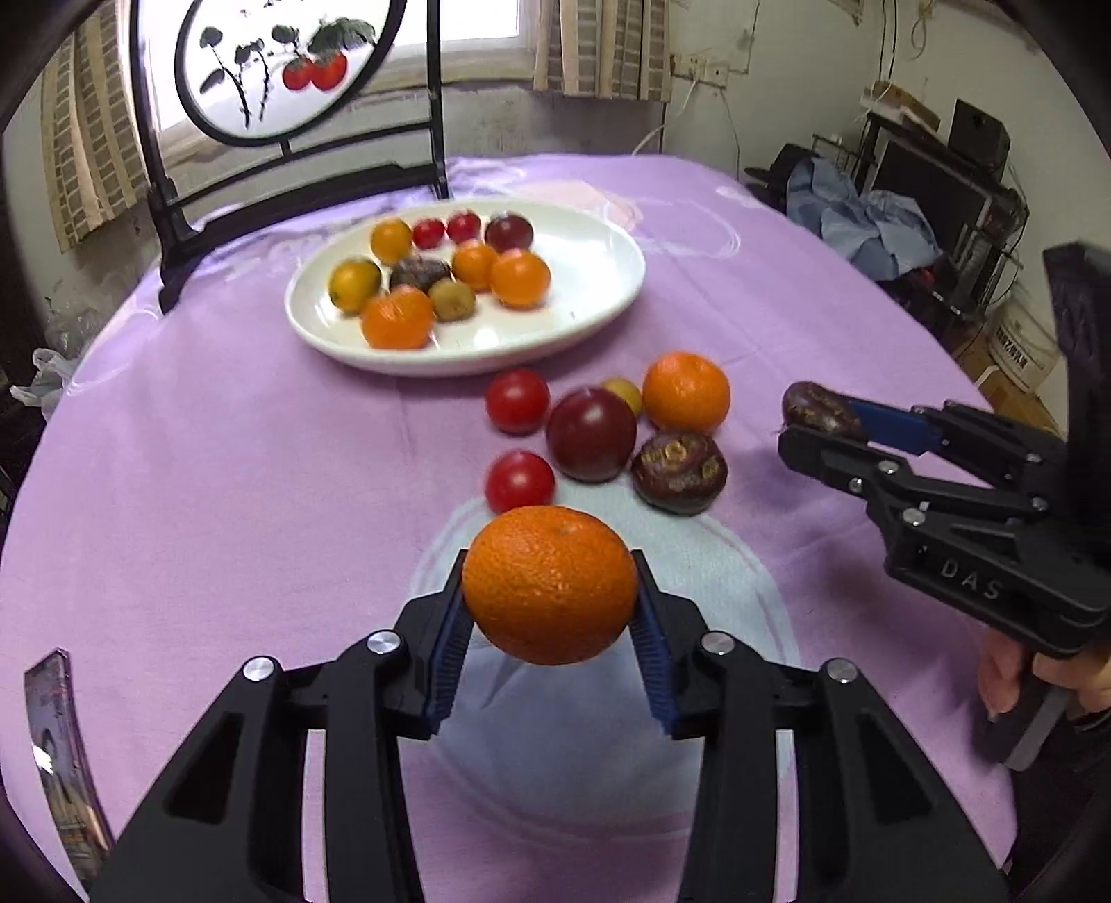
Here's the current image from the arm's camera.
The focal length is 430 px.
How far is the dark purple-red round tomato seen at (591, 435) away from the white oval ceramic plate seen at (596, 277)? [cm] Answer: Approximately 17.4 centimeters
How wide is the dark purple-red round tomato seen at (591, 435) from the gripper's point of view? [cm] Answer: Approximately 4.1 centimeters
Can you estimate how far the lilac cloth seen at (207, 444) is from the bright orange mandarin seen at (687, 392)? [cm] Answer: Approximately 27.3 centimeters
